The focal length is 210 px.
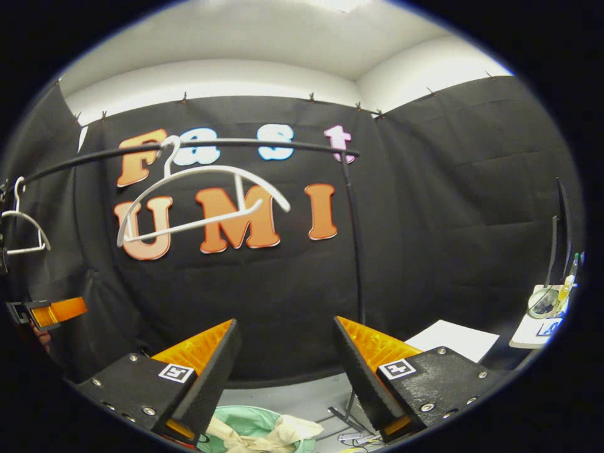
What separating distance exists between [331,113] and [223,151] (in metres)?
0.863

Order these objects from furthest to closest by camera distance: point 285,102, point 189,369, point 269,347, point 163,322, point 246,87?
point 246,87 → point 285,102 → point 269,347 → point 163,322 → point 189,369

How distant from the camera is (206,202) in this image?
0.889 m

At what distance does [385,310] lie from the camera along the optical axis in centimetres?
117.3

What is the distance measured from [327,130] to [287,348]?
1.562 meters

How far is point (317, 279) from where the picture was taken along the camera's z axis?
3.430 feet

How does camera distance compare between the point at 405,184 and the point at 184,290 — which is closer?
the point at 184,290

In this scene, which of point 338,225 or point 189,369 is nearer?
point 189,369

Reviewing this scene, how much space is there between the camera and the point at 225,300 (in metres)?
0.875

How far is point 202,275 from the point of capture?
0.851 m

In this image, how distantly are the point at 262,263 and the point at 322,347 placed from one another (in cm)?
71.5

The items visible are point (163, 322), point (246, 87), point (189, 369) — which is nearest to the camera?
point (189, 369)

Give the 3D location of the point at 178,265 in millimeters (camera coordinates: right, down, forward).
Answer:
(-586, 209, 810)

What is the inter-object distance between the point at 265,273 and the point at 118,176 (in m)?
0.973

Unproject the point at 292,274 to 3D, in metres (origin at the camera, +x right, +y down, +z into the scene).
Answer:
(-0.044, 0.277, 1.006)

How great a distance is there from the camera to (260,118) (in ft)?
3.469

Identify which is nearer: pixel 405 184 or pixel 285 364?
pixel 285 364

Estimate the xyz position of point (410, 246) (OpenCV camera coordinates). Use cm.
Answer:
(74.7, 14.7, 122.7)

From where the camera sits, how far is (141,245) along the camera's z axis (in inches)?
28.76

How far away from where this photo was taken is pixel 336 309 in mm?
1059

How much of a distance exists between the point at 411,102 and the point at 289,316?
6.335ft

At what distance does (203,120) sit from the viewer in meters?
0.935

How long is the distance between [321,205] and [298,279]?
478 mm
